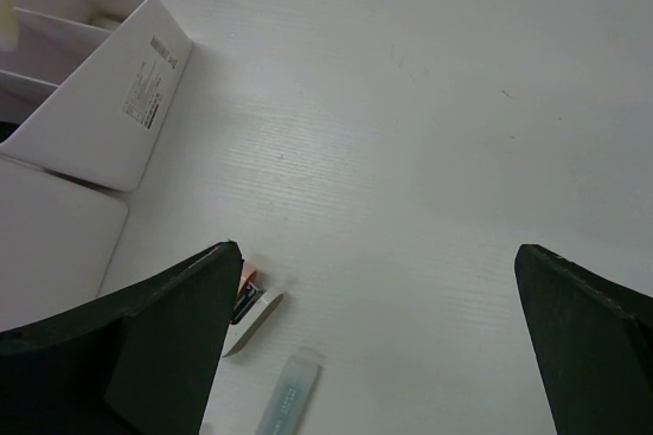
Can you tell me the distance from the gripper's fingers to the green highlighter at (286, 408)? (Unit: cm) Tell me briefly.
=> 23.0 cm, roughly.
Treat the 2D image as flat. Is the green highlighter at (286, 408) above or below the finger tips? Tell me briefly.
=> The green highlighter at (286, 408) appears below the finger tips in the 2D image.
